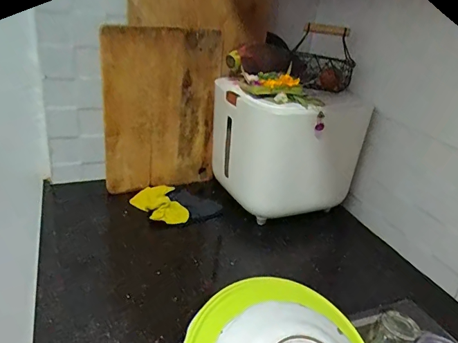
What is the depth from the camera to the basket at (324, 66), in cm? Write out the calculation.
Edges: (323, 24), (323, 90)
True size across the view ~ 13.4 cm
Apparent size = 90 - 24 = 66 px
Focal length ~ 400 px
Distance = focal length * true size / apparent size = 400 * 13.4 / 66 = 81.2 cm
